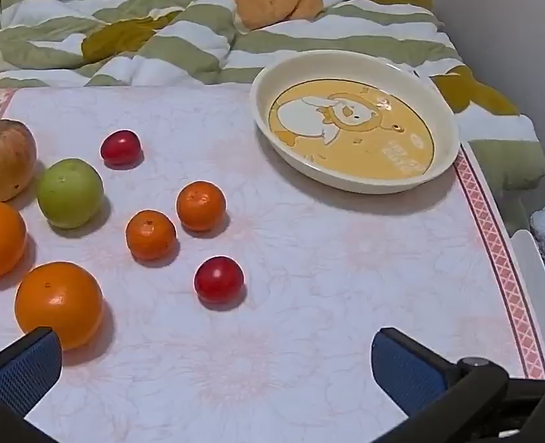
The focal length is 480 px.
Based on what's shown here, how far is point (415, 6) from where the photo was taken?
107.2 cm

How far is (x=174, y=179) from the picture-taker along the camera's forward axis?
0.405 m

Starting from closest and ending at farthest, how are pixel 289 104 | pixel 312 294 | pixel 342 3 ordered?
pixel 312 294, pixel 289 104, pixel 342 3

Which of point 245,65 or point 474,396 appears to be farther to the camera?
point 245,65

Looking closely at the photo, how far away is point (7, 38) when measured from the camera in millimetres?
857

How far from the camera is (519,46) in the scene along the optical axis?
950 mm

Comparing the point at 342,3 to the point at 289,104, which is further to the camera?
the point at 342,3

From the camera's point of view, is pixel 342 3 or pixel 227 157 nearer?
pixel 227 157

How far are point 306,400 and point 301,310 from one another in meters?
0.067

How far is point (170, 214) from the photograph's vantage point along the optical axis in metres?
0.380

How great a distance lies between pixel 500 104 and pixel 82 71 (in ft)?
2.340

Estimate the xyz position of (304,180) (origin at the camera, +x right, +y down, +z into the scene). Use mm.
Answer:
(27, -36, 420)

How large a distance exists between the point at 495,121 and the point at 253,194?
1.471 ft

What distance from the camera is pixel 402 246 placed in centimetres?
38.5

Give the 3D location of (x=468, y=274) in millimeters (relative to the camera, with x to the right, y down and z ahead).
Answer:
(159, 42, 372)

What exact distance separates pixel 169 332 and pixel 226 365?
0.045m

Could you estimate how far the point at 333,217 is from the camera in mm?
397

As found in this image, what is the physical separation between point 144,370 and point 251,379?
69 mm

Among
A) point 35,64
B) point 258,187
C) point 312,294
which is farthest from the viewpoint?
point 35,64

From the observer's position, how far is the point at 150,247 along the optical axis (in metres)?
0.337

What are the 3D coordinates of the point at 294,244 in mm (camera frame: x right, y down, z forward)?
(17, 18, 376)

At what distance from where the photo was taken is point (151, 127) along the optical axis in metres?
0.445

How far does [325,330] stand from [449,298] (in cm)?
10.5
